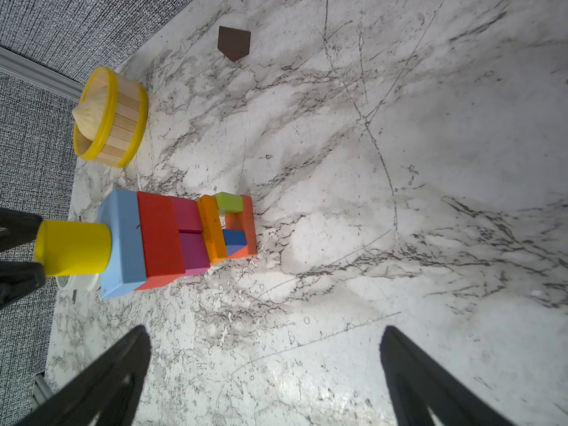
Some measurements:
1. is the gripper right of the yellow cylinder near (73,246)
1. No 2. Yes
2
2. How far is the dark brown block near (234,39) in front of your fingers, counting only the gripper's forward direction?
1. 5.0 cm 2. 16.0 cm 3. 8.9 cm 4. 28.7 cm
4
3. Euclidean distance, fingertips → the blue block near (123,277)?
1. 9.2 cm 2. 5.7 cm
1
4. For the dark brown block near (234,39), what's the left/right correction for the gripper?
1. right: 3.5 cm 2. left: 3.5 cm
2
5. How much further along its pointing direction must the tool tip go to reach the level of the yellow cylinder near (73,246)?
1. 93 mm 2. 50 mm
2
